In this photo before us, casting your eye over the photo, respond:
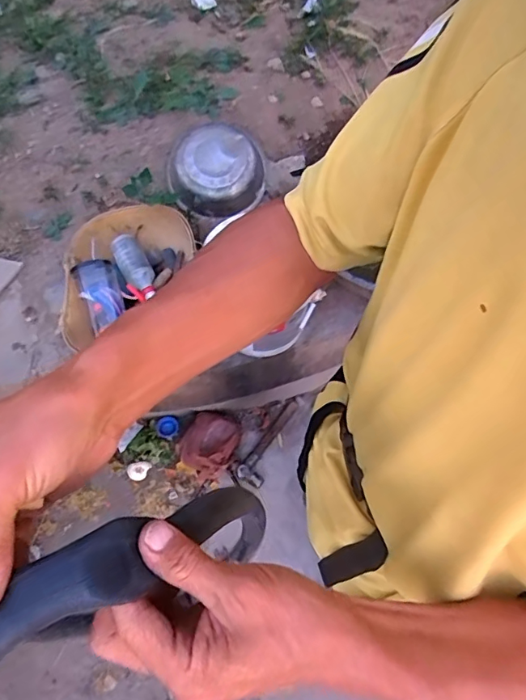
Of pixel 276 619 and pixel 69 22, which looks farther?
pixel 69 22

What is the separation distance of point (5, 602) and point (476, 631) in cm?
27.9

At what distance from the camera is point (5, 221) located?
1252 millimetres

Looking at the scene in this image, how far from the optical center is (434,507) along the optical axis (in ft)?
1.07

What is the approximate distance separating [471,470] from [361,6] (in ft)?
5.34

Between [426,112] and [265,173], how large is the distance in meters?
0.99

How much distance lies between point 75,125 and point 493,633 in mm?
1369

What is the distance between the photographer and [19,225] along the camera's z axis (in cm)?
126.0

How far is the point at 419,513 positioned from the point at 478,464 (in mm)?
87

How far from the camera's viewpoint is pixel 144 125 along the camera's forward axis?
4.150 feet

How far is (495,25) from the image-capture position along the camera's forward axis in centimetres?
24.7

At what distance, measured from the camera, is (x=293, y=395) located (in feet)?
5.04

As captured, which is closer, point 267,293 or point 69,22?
point 267,293

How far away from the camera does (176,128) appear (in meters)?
1.29

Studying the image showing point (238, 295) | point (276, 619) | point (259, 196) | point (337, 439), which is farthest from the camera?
point (259, 196)

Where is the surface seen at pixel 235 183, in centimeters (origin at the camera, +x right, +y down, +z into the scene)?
(-6.7, -41.4, 119.8)

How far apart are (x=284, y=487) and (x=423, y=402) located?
1.16 metres

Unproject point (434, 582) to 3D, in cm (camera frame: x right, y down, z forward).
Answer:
(12.0, 16.4, 34.0)

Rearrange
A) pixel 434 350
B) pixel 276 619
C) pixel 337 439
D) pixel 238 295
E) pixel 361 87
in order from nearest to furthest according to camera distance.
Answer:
pixel 276 619 → pixel 434 350 → pixel 238 295 → pixel 337 439 → pixel 361 87

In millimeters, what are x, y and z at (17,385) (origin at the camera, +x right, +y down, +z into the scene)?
(-595, 85, 1171)

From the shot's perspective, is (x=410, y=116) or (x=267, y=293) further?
(x=267, y=293)

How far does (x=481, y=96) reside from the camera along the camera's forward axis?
10.10 inches

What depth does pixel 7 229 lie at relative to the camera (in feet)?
4.12
